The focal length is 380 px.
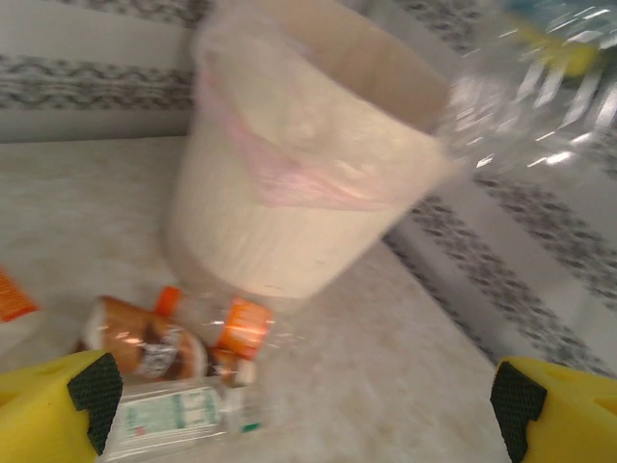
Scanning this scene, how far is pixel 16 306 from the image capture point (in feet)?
0.963

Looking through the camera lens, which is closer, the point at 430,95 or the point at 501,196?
the point at 430,95

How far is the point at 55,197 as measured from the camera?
1.440ft

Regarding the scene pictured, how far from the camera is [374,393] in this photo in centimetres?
47.5

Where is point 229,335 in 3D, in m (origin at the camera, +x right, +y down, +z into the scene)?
(-0.072, 0.100, 0.376)

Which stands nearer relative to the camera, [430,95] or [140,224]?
[430,95]

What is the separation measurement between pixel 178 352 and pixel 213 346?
50 millimetres

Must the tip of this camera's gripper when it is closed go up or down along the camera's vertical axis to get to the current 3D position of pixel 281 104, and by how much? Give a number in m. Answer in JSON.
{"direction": "up", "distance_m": 0.121}

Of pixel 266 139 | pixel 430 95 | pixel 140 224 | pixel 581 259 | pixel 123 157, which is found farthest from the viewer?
pixel 581 259

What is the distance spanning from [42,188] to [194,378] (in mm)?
295

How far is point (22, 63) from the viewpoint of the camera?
0.419 metres

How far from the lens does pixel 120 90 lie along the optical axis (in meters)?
0.517

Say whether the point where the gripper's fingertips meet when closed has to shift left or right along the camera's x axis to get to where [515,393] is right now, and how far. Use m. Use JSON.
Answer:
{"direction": "right", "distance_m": 0.048}

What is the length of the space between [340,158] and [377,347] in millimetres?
344

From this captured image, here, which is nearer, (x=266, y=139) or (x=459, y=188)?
(x=266, y=139)

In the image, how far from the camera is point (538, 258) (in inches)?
24.15

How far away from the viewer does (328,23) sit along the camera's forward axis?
43.8 centimetres

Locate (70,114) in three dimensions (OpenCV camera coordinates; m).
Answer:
(-0.307, -0.159, 0.498)

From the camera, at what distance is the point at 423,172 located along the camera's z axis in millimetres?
286

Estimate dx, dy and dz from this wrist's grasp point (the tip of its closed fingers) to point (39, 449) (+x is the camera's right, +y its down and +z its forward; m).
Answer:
(-0.048, 0.004, -0.027)

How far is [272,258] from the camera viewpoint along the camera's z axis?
0.363m

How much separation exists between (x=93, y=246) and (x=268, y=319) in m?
0.214

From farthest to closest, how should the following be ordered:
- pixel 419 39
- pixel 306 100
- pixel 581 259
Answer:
pixel 419 39 → pixel 581 259 → pixel 306 100

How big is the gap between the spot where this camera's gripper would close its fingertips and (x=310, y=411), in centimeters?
36.0

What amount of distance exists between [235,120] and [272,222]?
91 mm

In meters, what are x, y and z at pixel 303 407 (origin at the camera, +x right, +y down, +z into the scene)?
(0.001, 0.190, 0.415)

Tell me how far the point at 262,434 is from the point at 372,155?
29.1cm
